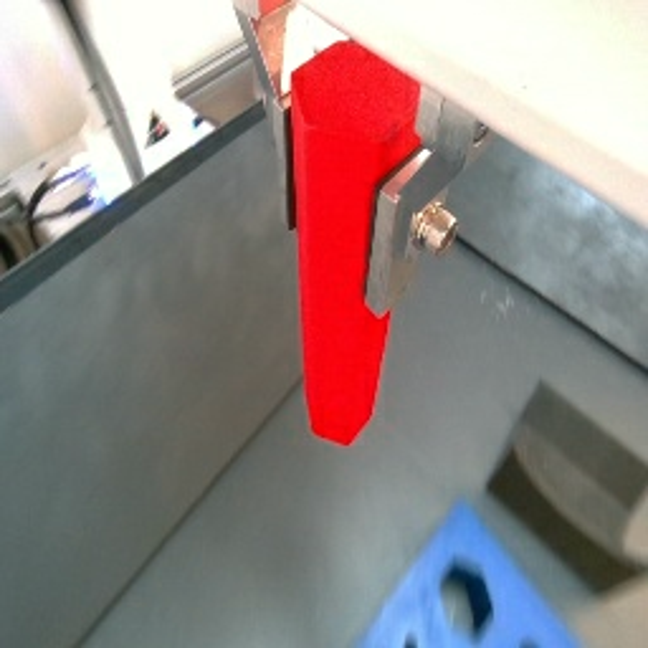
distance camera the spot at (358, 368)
188 millimetres.
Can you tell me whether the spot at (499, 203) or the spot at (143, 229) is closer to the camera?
The spot at (143, 229).
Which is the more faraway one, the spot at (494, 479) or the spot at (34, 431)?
The spot at (494, 479).
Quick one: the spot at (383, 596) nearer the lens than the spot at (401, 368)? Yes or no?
Yes.
